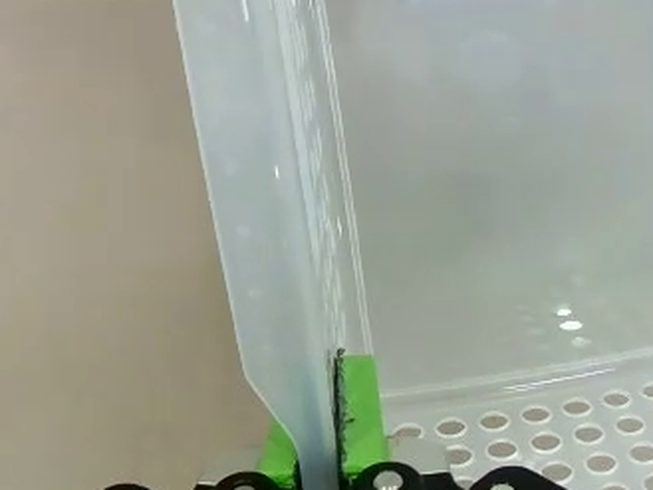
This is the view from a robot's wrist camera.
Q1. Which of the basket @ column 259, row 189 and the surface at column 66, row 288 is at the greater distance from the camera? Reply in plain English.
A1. That would be the surface at column 66, row 288.

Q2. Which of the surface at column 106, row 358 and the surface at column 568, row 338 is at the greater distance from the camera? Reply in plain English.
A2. That would be the surface at column 106, row 358.

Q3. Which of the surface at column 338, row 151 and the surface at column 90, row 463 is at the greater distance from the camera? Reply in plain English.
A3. That would be the surface at column 90, row 463.

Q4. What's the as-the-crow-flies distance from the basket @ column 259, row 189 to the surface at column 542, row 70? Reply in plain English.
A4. It comes to 11.7 cm.

